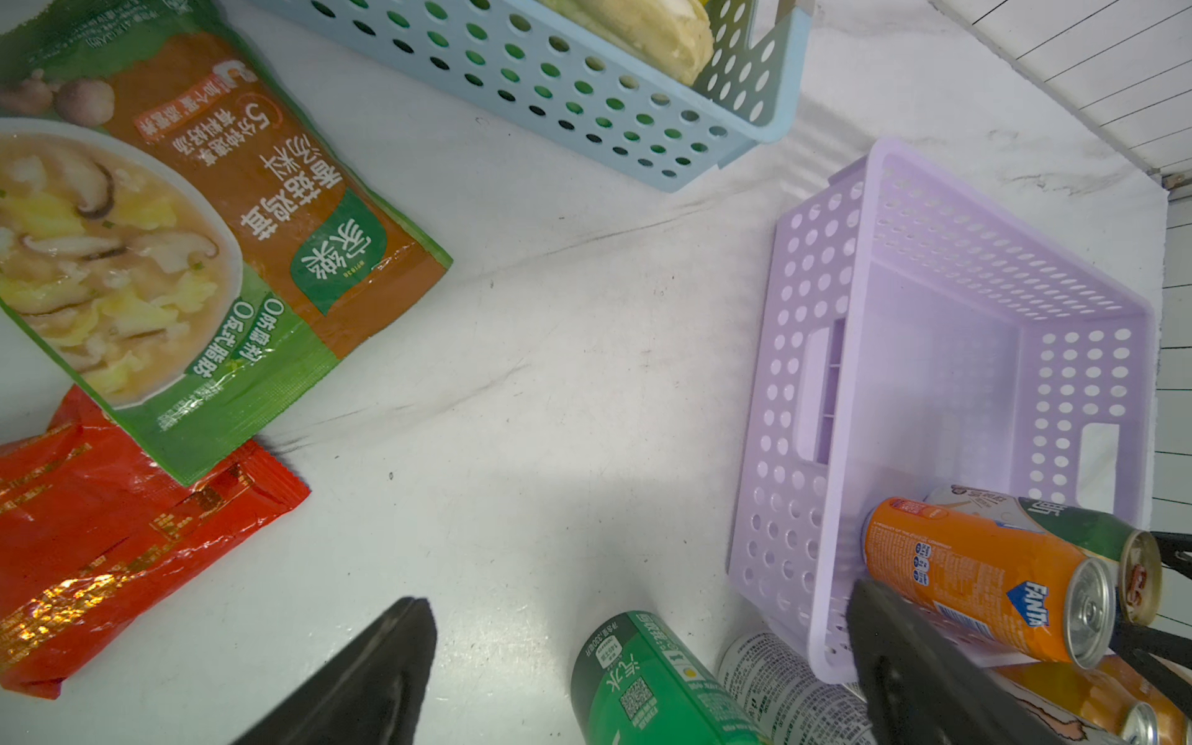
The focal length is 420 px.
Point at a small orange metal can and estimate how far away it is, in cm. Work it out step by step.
Pixel: (1007, 580)
Edge pixels: (968, 628), (1011, 527)
Span in the image = √((1011 - 968)² + (628 - 527)²) = 110 px
Real span ≈ 6.0 cm
Distance from the camera = focal length · real span / span in the image = 420 · 6.0 / 110 = 22.9 cm
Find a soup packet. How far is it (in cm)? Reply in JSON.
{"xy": [205, 259], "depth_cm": 15.7}
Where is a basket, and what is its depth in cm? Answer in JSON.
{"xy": [958, 355], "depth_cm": 36.4}
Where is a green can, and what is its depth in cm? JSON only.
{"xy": [647, 696], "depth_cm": 18.1}
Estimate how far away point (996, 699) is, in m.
0.061
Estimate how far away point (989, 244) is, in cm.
27.5
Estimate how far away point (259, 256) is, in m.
0.163
